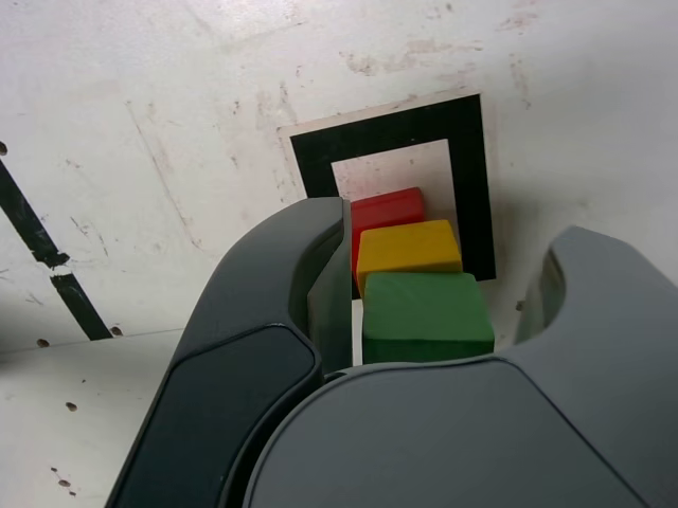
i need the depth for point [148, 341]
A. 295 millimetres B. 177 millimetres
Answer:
A
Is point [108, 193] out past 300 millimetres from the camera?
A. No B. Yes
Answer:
A
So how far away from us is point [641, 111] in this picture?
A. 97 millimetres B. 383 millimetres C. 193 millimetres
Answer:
C
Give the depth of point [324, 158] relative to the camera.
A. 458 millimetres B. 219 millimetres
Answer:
B
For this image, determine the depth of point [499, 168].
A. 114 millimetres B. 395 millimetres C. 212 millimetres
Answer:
C
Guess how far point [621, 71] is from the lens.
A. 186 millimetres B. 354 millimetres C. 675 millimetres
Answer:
A
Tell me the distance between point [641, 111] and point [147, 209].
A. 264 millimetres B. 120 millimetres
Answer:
A
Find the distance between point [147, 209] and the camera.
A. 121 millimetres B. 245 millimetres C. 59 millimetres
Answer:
B
